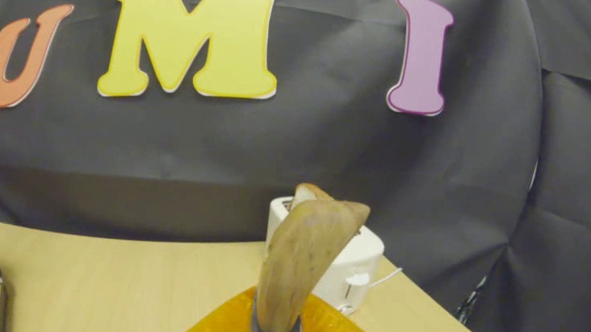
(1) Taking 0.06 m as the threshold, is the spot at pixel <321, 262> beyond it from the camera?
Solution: Yep
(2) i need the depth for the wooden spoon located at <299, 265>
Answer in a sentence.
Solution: Seen from the camera, the wooden spoon located at <299, 265> lies at a depth of 0.090 m.
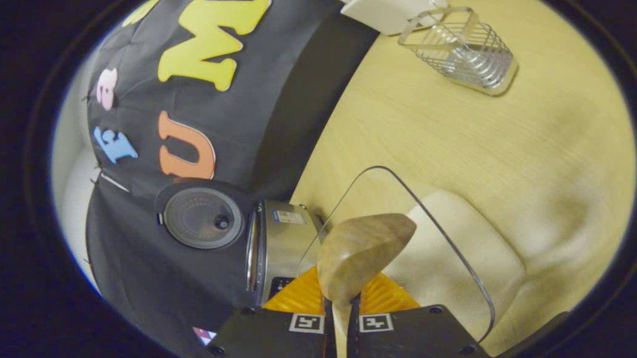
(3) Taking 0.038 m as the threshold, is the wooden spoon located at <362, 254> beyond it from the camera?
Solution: Yep
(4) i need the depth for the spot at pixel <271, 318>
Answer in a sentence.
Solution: Seen from the camera, the spot at pixel <271, 318> lies at a depth of 0.068 m.
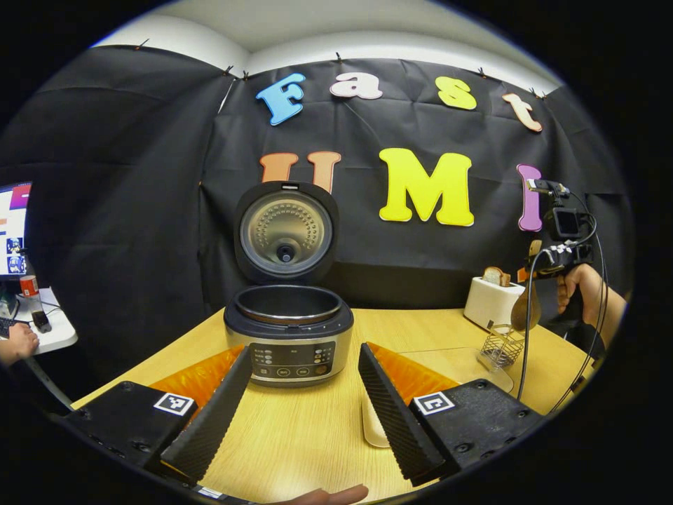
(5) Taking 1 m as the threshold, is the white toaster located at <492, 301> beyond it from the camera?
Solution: Nope
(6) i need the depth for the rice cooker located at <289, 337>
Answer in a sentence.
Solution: Seen from the camera, the rice cooker located at <289, 337> lies at a depth of 0.266 m.
